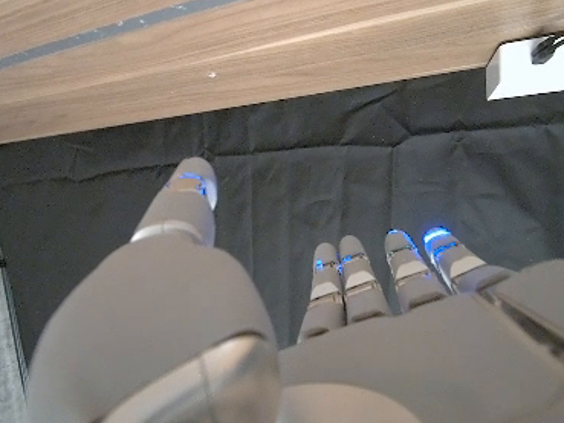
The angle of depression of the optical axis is 3 degrees.
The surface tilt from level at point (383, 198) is 85 degrees.
